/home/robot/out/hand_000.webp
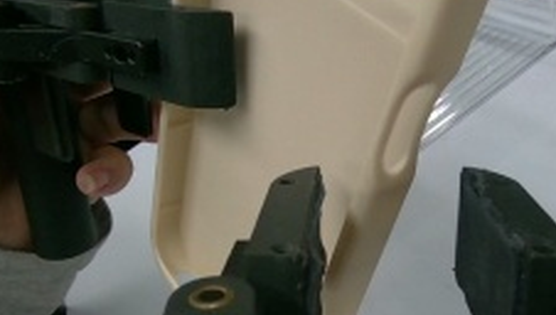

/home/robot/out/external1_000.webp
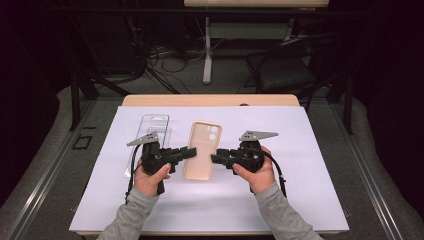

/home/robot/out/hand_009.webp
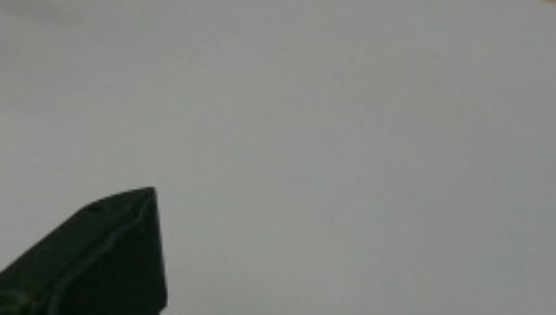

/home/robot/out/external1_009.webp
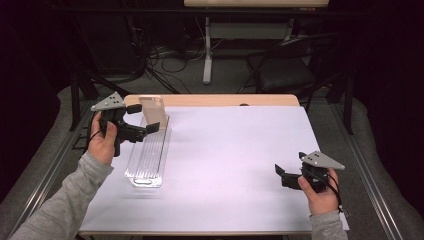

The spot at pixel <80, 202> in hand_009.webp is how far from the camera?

Estimated at 10.4 in.

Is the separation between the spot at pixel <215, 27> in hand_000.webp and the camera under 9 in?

Yep

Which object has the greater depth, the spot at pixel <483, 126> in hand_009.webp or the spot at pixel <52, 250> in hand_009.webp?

The spot at pixel <483, 126> in hand_009.webp, by depth.

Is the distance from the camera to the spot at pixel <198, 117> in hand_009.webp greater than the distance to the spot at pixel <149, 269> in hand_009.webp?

Yep

